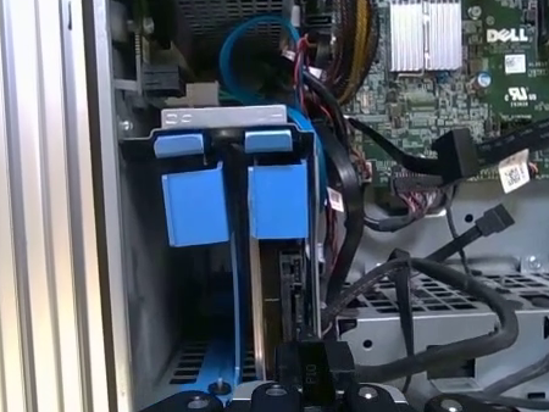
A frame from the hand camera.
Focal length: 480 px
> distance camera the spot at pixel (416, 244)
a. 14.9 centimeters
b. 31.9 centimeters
b
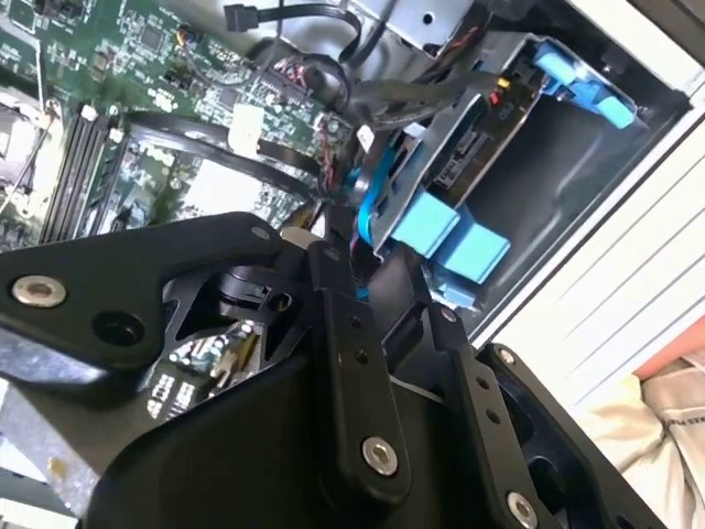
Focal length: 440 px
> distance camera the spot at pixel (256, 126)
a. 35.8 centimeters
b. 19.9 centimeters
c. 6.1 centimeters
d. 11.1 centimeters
b
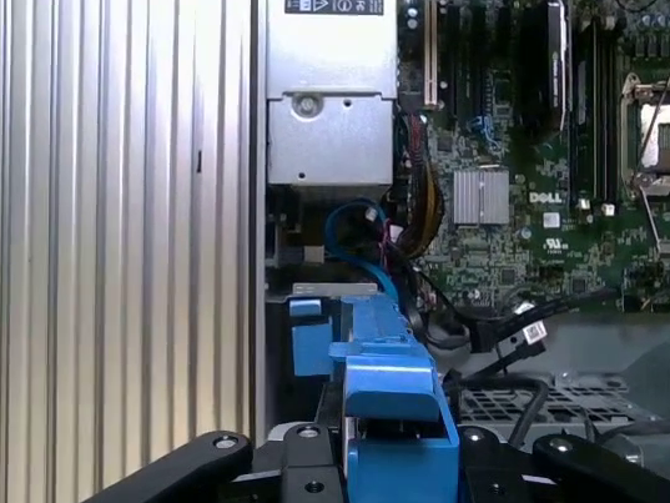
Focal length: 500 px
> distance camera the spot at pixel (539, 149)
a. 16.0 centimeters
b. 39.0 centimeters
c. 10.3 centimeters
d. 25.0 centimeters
b
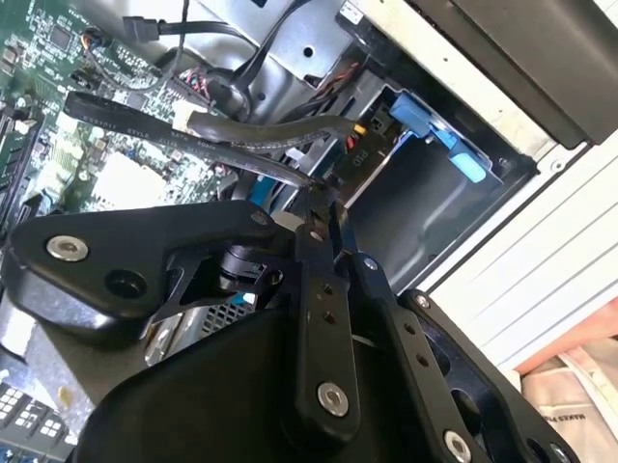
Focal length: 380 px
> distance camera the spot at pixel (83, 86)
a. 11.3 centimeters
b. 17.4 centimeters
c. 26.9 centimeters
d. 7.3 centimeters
c
